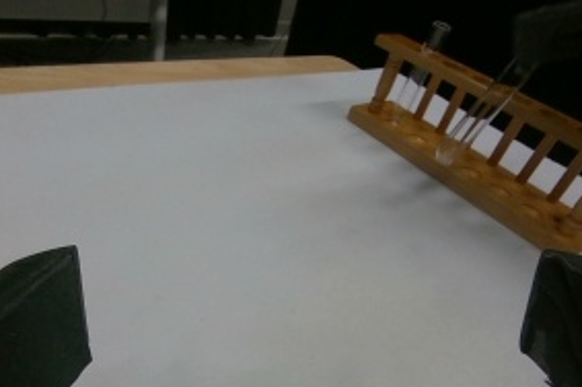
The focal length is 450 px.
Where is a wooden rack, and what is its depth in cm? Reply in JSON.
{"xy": [556, 225], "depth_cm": 35.4}
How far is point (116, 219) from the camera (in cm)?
26.9
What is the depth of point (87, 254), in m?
0.243
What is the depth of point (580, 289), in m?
0.074
